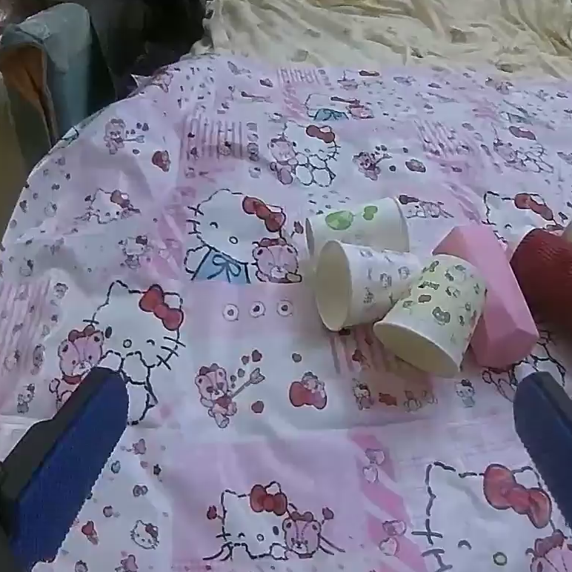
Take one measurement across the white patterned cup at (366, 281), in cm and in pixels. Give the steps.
Actual span ≈ 5.8 cm
Endpoints: (359, 323), (372, 247)
Apparent span = √((372 − 359)² + (323 − 247)²) = 77 px
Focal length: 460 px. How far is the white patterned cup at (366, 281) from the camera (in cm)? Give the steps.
Distance = focal length × actual span / apparent span = 460 × 5.8 / 77 = 34.6 cm
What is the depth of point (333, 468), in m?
0.27
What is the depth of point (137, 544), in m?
0.20
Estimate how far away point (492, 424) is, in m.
0.30
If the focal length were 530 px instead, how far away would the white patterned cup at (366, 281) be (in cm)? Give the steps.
Distance = focal length × actual span / apparent span = 530 × 5.8 / 77 = 39.9 cm
